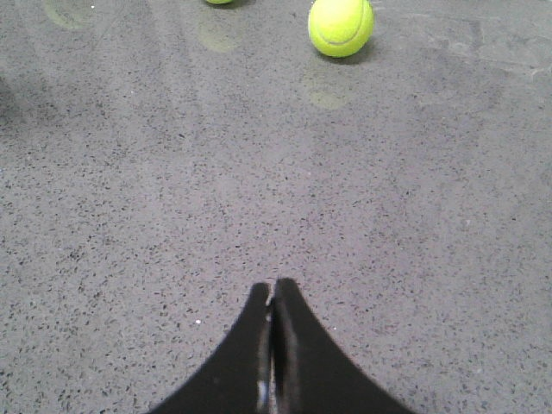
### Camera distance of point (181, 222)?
29.9 cm.

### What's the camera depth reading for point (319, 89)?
42.1 cm.

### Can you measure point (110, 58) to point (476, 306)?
39.7 cm.

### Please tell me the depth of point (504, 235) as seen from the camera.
30.8 cm.

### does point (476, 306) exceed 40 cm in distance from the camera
No.

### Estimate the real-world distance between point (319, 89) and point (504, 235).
21.3 cm.

